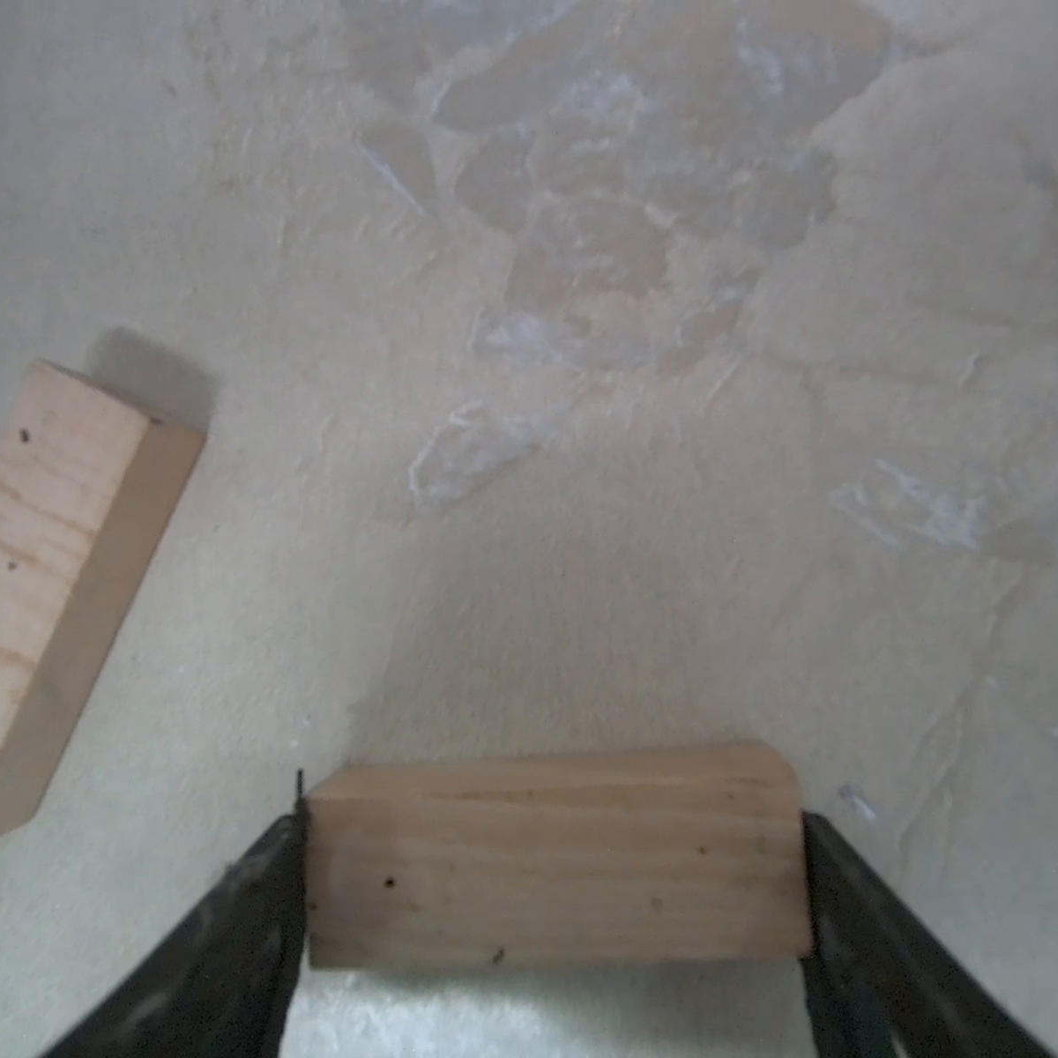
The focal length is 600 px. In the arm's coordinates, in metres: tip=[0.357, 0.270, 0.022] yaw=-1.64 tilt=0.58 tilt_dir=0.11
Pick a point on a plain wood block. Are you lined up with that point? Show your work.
Plain wood block: at (555, 871)
Spot straight below the gripper: (542, 862)
Gap right in the picture ≈ 0.003 m
Gap up in the picture ≈ 0.002 m
Picture right, in the arm's axes = (cos(yaw), sin(yaw)) = (cos(-1.64), sin(-1.64)) = (-0.069, -0.998)
Picture up, in the arm's axes = (-sin(yaw), cos(yaw)) = (0.998, -0.069)
Move = gap right · picture right + gap up · picture up = 0.003 · (-0.069, -0.998) + 0.002 · (0.998, -0.069) = (0.002, -0.003) m
New position = tip + move = (0.357, 0.270) + (0.002, -0.003) = (0.359, 0.267) m
Distance to move = √(0.002² + (-0.003)²) = 0.004 m
Lined up (within 0.02 m)? 0.004 < 0.02, so yes
